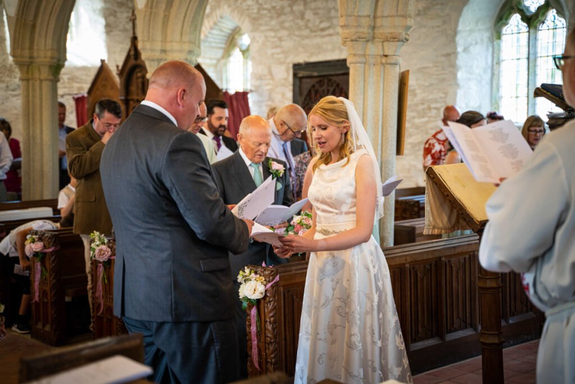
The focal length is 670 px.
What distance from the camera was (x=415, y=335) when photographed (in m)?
4.69

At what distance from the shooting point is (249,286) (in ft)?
12.4

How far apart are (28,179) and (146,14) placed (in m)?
3.17

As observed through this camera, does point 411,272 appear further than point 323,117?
Yes

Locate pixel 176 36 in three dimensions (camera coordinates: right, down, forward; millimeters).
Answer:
(-1447, -2030, 8695)

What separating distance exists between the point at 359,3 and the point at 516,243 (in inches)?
195

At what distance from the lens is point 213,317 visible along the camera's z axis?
110 inches

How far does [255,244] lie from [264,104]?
31.0 feet

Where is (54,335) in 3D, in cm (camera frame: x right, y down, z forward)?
(-201, 123, 573)

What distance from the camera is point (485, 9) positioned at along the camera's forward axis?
1102 centimetres

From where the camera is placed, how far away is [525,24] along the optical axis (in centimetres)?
1102

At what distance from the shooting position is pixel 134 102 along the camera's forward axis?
1182 cm

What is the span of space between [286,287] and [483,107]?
27.3 feet

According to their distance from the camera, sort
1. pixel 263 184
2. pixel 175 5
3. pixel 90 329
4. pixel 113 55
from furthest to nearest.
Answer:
pixel 113 55, pixel 175 5, pixel 90 329, pixel 263 184

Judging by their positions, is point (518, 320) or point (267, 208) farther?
point (518, 320)

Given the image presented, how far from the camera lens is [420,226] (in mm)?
6883

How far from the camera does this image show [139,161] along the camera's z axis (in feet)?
8.80

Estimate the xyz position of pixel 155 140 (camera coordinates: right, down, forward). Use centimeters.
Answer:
(-53, -21, 267)

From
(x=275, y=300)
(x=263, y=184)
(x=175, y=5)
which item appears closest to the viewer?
(x=263, y=184)

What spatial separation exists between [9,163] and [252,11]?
650 centimetres

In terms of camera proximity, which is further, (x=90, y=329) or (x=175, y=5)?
(x=175, y=5)

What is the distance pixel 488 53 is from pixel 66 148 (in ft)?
26.3

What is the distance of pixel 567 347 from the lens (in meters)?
1.95
